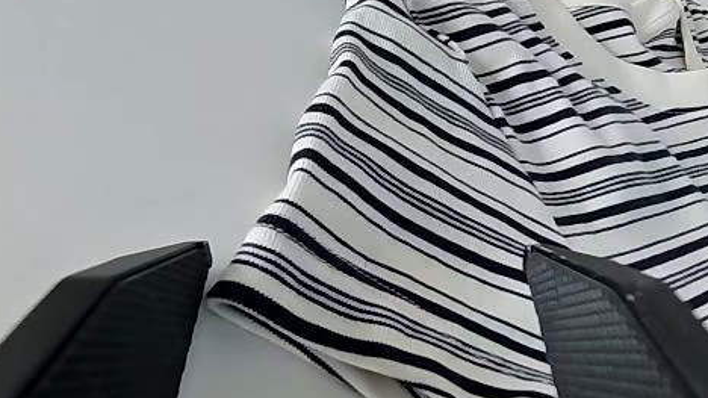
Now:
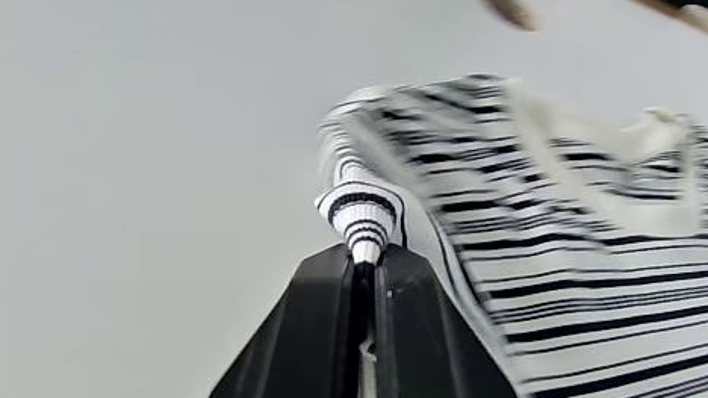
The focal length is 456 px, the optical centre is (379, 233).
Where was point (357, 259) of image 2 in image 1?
moved
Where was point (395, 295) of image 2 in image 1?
on the gripper
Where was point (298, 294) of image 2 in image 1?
on the gripper
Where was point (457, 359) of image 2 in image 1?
on the gripper
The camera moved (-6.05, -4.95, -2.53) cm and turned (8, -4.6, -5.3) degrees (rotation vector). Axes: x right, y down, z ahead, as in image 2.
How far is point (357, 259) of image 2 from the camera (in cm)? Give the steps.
In image 1: it moved, so can't triangulate
Depth ≈ 8.9 cm
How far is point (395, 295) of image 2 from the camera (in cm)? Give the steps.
In image 1: it moves with the camera, so can't triangulate
Depth ≈ 7.0 cm
